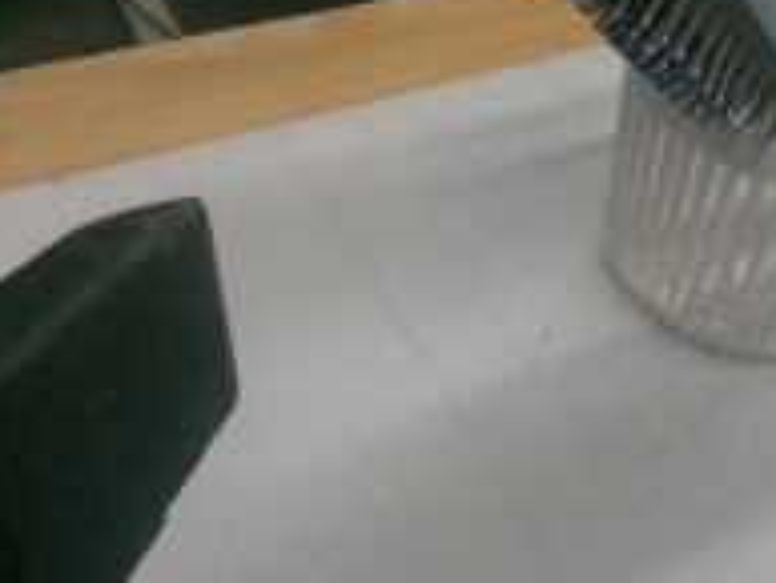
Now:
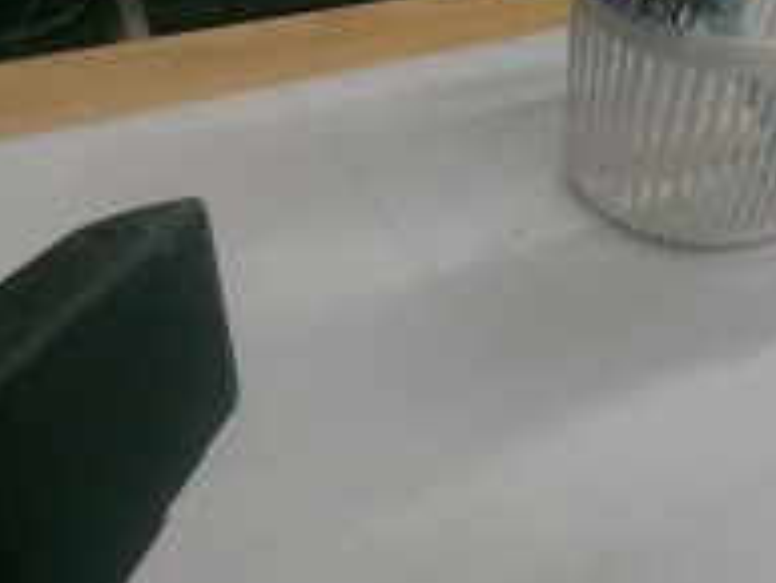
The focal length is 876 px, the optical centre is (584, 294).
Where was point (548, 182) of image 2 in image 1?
[584, 263]
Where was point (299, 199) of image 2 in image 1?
[293, 289]
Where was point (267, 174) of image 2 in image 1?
[256, 254]
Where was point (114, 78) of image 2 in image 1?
[82, 104]
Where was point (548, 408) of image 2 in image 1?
out of view
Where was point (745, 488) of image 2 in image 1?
out of view
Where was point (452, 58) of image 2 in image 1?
[472, 87]
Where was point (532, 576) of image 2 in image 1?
out of view
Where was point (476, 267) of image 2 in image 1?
[500, 386]
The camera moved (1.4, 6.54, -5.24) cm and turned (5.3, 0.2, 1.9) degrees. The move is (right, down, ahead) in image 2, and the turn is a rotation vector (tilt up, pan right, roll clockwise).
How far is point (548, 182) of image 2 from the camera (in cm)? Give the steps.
Same point in image 1: (584, 263)
Lens distortion: small
Corrected for the turn = (584, 263) rotated by (-5.3, -0.2, -1.9) degrees = (581, 344)
Shift in y = 344 - 182 = 162 px
Pixels from centre = 344 - 294 = 50 px
Depth = (focal length · move down - pixels from centre · move ahead) / shift = (876 · 6.54 - 50 · (-5.24)) / 162 = (5729.04 - (-262)) / 162 = 5991.04 / 162 = 37.0 cm
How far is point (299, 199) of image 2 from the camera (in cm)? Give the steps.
Same point in image 1: (293, 289)
Lens distortion: small
Corrected for the turn = (293, 289) rotated by (-5.3, -0.2, -1.9) degrees = (290, 380)
Shift in y = 380 - 199 = 181 px
Pixels from centre = 380 - 294 = 86 px
Depth = (focal length · move down - pixels from centre · move ahead) / shift = (876 · 6.54 - 86 · (-5.24)) / 181 = (5729.04 - (-450.64)) / 181 = 6179.68 / 181 = 34.1 cm
